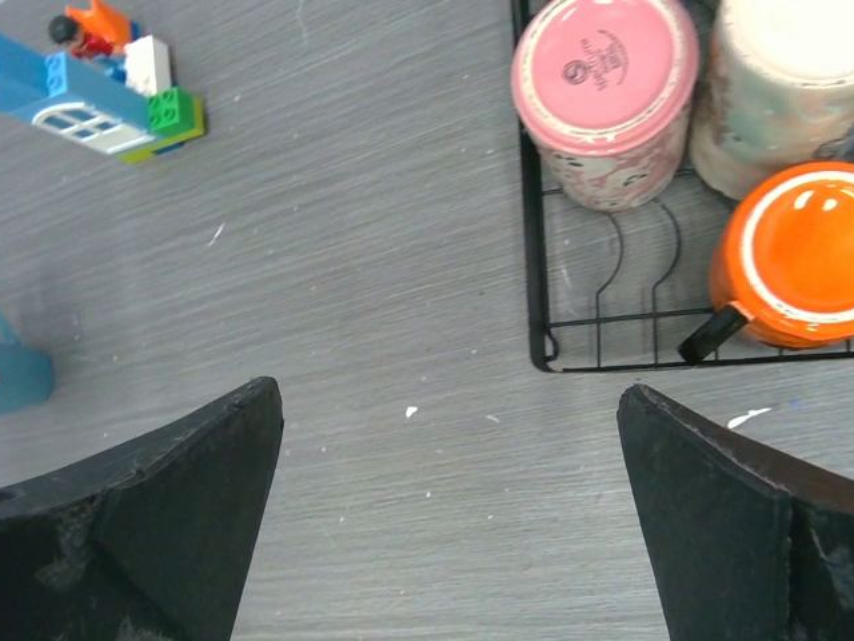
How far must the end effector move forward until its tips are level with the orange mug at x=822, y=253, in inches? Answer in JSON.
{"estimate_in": 4.3}
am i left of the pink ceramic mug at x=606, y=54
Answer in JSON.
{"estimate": true}
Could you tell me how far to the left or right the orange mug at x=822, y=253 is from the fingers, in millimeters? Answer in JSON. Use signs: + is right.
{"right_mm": 168}
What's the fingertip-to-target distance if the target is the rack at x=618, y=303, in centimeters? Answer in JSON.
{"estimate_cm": 27.2}
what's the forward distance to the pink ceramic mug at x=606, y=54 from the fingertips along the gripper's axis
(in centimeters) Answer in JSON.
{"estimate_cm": 18.8}
